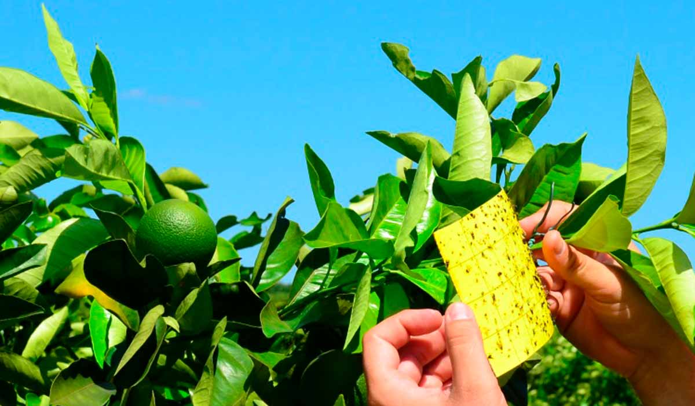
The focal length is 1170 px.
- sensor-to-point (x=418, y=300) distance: 1020 millimeters
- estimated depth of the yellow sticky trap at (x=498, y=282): 917 millimeters
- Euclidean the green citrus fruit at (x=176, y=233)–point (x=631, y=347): 476 millimeters
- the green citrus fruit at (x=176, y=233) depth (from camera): 948 millimeters
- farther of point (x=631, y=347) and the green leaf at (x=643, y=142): Point (x=631, y=347)
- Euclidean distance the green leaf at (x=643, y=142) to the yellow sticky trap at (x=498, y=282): 176 millimeters
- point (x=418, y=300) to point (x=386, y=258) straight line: 83 millimeters
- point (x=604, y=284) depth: 1023 millimeters
